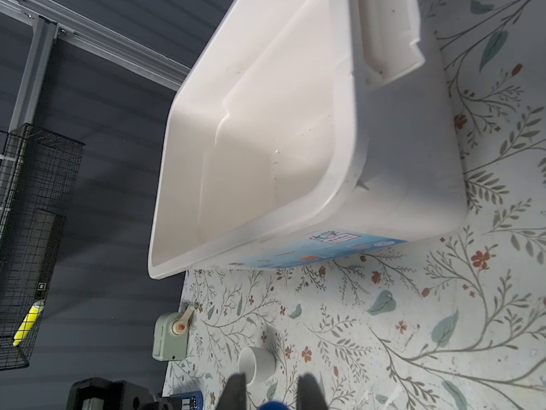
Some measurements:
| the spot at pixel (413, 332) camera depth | 27.0 centimeters. |
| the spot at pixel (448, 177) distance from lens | 23.2 centimeters. |
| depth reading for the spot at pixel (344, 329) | 33.1 centimeters. |
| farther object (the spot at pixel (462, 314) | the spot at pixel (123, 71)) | The spot at pixel (123, 71). |
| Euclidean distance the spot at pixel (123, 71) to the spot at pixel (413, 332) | 76.4 centimeters. |
